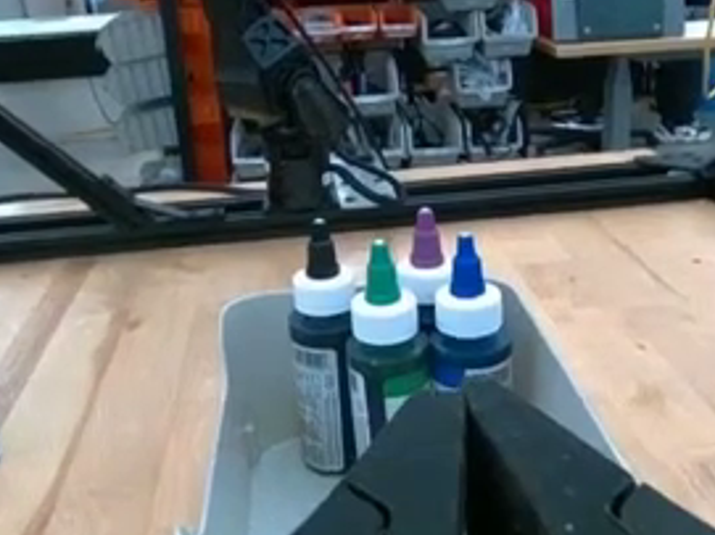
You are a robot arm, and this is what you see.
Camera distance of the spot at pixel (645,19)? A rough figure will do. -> About 220 cm.
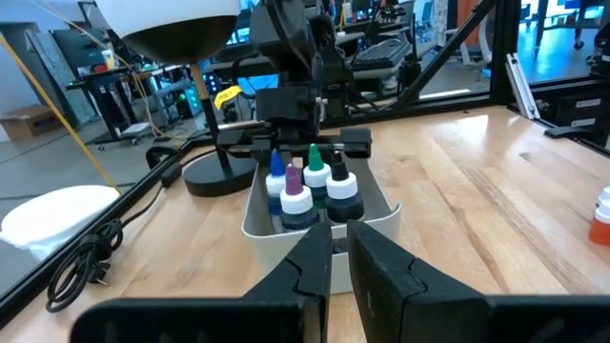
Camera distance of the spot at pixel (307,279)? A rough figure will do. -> About 6 cm.
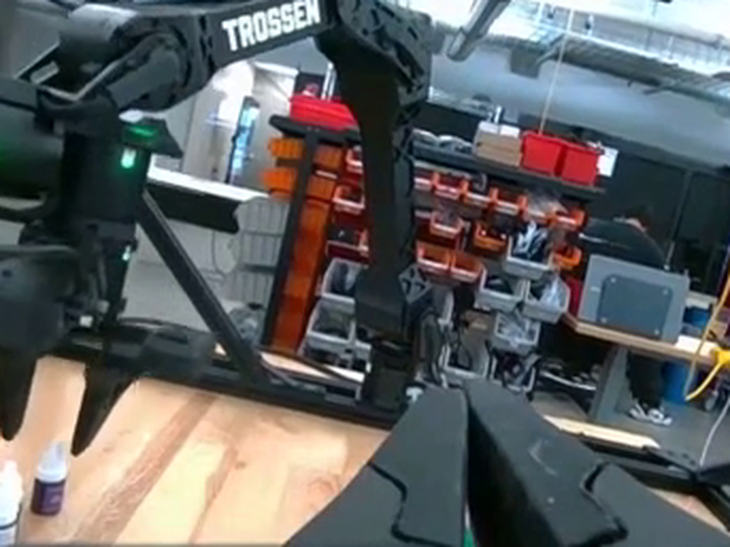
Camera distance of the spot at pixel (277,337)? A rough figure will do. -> About 265 cm.
